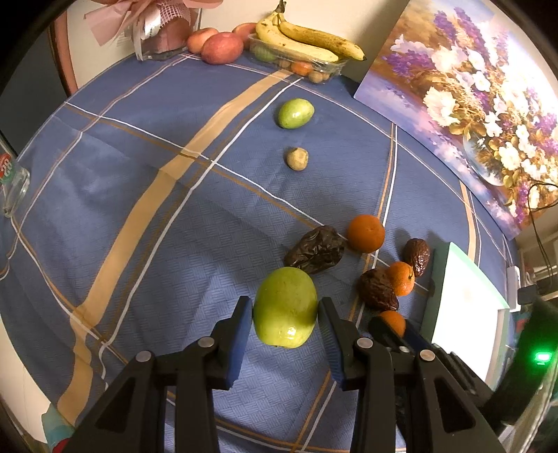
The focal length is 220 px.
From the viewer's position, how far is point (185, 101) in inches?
8.75

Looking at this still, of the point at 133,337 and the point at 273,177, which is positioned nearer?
the point at 133,337

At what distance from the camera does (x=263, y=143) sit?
0.734 ft

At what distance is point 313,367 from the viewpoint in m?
0.164

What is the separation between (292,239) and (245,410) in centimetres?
15.9

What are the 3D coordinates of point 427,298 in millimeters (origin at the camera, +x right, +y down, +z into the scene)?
(180, 66, 213)

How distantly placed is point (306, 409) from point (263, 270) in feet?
0.441

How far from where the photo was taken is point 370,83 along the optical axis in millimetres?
277

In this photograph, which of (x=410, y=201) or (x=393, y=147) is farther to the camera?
(x=393, y=147)

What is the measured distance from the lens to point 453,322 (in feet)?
0.694

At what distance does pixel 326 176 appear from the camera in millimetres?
229

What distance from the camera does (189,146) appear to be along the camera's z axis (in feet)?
0.662

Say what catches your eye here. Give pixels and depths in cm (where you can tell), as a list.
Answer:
- small green fruit (295, 113): 22.0 cm
- tan nut (297, 159): 20.9 cm
- bananas (307, 38)
- desk (140, 209): 17.0 cm
- large green fruit (285, 307): 11.2 cm

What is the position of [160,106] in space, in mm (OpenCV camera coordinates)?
(-167, -189, 212)

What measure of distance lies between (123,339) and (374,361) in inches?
7.34

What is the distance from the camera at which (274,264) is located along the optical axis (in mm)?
185

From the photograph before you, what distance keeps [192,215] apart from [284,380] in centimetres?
16.6

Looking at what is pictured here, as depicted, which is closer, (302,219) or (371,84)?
(302,219)
